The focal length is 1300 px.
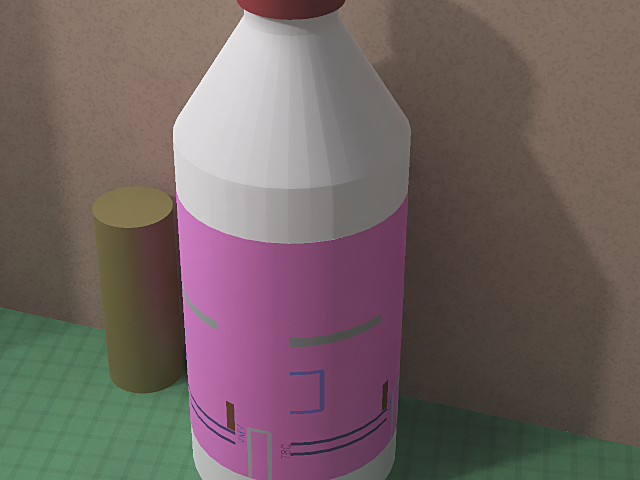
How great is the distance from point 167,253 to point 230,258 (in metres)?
0.081

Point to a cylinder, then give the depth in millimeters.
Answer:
(139, 287), 443 millimeters

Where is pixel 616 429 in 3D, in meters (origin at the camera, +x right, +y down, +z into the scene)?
(0.101, 0.065, 0.444)

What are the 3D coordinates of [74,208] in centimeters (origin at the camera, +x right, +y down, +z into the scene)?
(-8.9, -1.1, 47.3)

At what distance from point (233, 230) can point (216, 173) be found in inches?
0.68

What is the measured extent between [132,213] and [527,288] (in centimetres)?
13.4

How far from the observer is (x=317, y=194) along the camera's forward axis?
0.352 m

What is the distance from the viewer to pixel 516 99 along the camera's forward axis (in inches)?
15.46

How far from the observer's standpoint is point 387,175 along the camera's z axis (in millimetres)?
362

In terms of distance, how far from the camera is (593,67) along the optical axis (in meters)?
0.379

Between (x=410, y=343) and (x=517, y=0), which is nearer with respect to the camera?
(x=517, y=0)

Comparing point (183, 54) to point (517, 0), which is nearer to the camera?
point (517, 0)

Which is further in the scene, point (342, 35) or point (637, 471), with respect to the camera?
point (637, 471)

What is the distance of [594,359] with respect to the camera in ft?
1.418

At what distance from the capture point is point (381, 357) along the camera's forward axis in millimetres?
397

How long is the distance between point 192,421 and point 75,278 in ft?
0.308

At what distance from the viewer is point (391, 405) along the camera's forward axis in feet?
1.367

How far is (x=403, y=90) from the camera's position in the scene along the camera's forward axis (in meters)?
0.404
